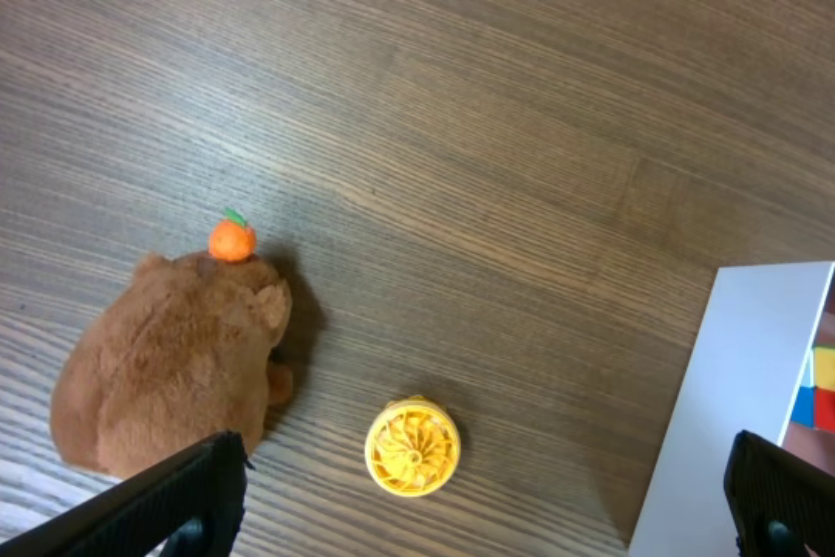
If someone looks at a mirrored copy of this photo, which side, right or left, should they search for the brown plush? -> right
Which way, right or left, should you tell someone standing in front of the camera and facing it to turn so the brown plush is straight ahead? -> right
